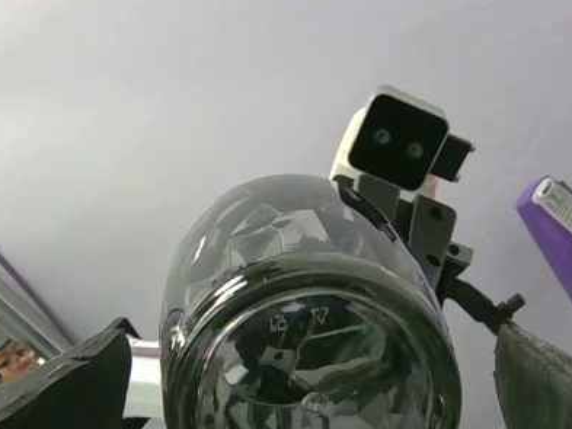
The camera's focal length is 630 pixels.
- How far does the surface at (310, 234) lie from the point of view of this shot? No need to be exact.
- Approximately 14 centimeters.
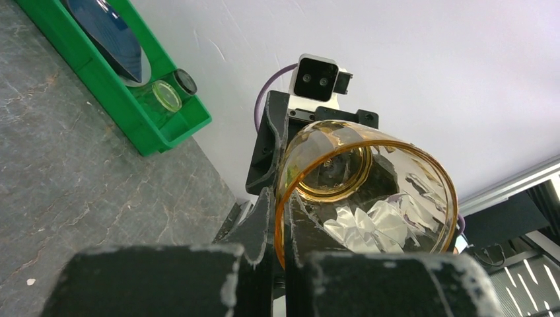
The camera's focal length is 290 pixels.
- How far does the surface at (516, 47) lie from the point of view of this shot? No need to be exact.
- Approximately 63 centimeters.
